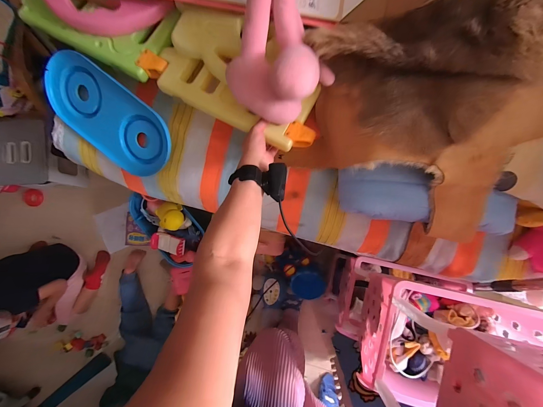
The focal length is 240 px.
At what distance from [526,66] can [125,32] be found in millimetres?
786

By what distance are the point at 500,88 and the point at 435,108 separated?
100mm

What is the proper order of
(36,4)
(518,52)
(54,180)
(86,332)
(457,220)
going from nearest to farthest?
(518,52) < (457,220) < (36,4) < (54,180) < (86,332)

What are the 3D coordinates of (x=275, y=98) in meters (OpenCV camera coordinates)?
(0.007, -0.193, 0.435)

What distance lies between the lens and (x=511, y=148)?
0.412m

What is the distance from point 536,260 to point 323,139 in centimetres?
59.4

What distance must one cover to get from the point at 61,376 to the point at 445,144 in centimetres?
185.8

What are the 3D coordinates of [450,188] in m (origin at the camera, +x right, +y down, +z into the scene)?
(0.333, -0.027, 0.439)

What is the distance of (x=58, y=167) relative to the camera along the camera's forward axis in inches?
41.55

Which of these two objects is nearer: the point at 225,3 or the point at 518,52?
the point at 518,52

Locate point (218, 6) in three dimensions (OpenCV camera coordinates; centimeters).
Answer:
(-11.2, -41.4, 49.7)

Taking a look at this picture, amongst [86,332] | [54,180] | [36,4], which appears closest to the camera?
[36,4]

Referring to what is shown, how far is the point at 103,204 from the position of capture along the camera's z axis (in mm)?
1299

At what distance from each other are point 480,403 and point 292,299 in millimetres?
894

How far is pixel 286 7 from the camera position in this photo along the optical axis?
427mm

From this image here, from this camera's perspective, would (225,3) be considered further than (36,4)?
No

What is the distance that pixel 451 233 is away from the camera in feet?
1.572

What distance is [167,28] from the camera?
0.551 meters

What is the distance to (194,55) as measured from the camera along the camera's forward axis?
51.8cm

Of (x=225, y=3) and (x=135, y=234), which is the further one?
(x=135, y=234)

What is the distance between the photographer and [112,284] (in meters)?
1.196

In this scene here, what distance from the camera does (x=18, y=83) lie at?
2.984 feet

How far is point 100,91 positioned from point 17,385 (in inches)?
59.35
